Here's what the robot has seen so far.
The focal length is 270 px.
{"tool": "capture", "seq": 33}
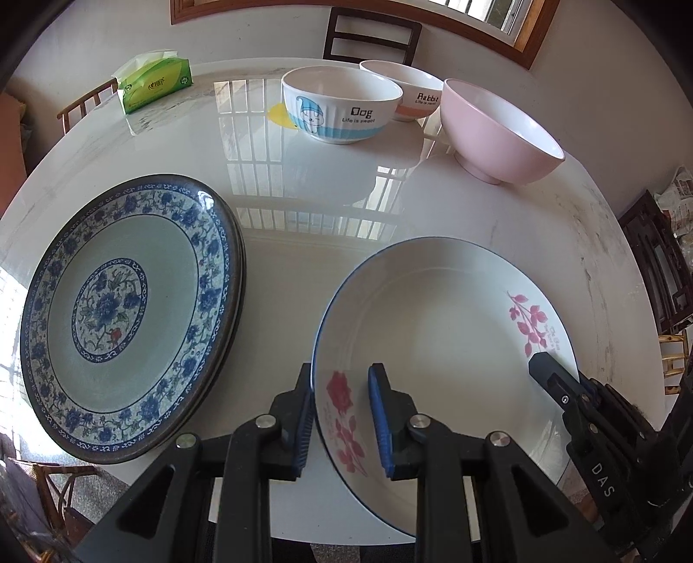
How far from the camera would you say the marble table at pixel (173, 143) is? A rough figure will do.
approximately 0.21 meters
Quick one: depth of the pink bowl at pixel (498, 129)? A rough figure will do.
approximately 0.16 meters
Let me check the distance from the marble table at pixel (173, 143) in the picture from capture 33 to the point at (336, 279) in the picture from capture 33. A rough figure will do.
approximately 0.25 meters
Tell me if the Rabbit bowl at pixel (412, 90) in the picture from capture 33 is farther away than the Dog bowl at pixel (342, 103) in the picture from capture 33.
yes
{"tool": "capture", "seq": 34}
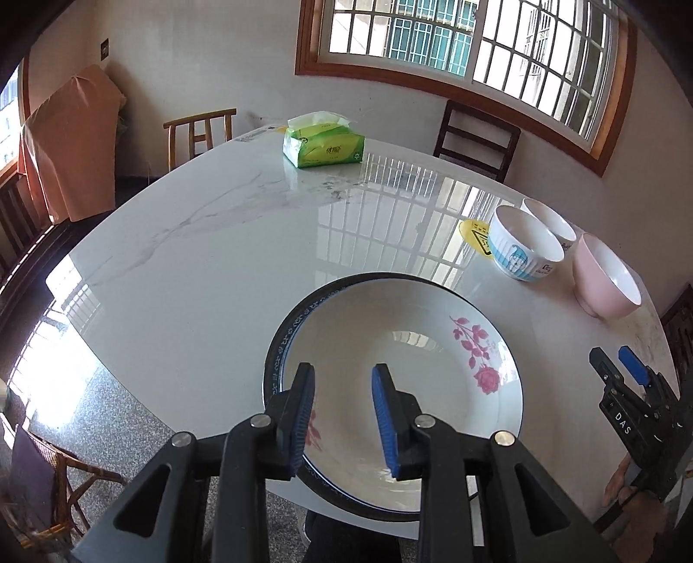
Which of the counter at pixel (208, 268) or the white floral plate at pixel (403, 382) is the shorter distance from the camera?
the white floral plate
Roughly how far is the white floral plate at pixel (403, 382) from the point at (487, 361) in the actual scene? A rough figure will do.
approximately 0.07 meters
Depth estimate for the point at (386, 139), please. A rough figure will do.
approximately 1.03 meters
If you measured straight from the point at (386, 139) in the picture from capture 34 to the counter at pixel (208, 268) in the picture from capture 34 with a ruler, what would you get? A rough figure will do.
approximately 1.10 meters
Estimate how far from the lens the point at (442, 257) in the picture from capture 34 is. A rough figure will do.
approximately 0.31 meters
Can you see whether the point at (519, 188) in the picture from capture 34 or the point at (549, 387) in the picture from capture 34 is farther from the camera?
the point at (519, 188) in the picture from capture 34
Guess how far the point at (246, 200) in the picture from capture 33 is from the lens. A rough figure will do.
approximately 0.18 meters
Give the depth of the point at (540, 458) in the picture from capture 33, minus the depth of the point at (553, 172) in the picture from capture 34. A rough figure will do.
-0.71 meters
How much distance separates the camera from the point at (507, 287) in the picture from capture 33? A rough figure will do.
approximately 0.16 meters
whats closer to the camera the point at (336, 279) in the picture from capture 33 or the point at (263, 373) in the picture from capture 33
the point at (263, 373) in the picture from capture 33
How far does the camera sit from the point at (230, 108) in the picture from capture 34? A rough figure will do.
approximately 1.07 meters
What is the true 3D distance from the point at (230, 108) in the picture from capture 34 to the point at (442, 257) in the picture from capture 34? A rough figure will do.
approximately 1.45 meters
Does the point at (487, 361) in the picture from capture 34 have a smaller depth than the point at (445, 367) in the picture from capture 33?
no
